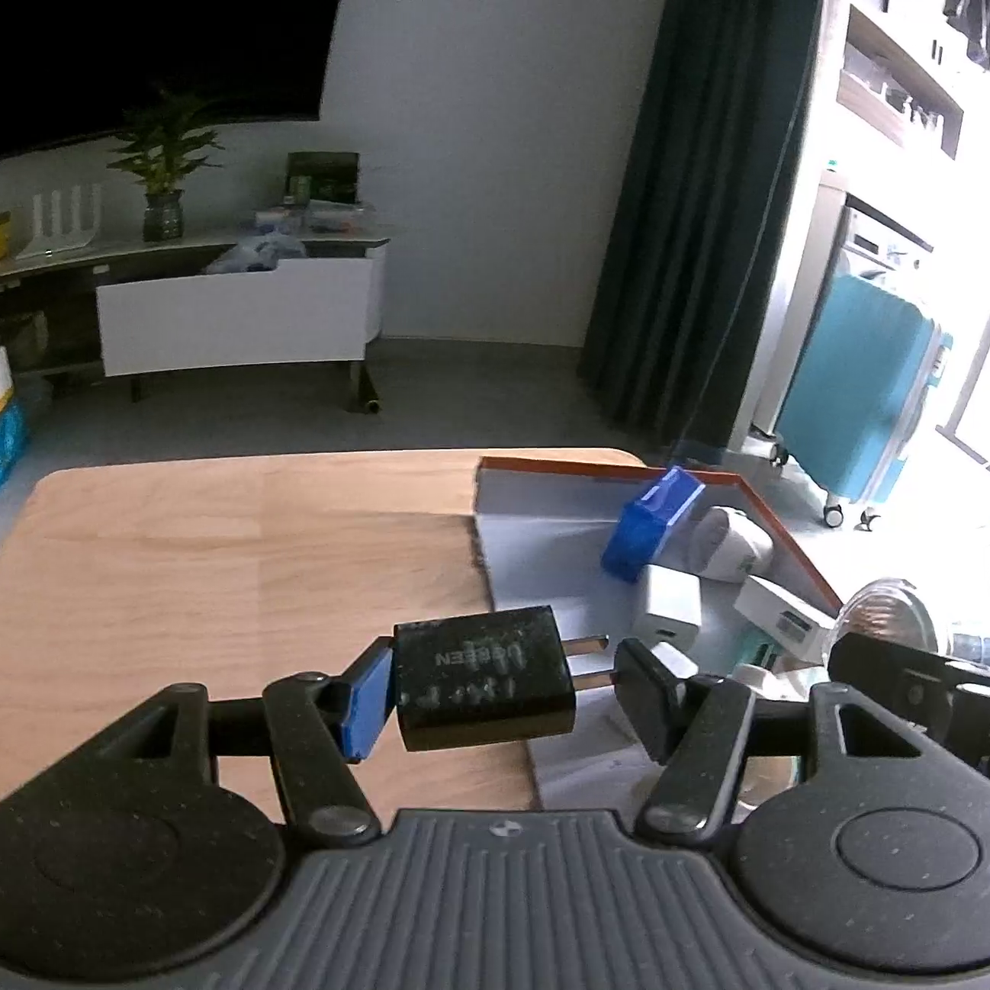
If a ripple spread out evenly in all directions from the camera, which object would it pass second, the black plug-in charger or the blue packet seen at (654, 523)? The blue packet.
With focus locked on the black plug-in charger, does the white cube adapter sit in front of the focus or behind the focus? Behind the focus.
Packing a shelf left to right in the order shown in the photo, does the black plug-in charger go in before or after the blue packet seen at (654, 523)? Before.
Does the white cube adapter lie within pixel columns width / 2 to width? Yes.
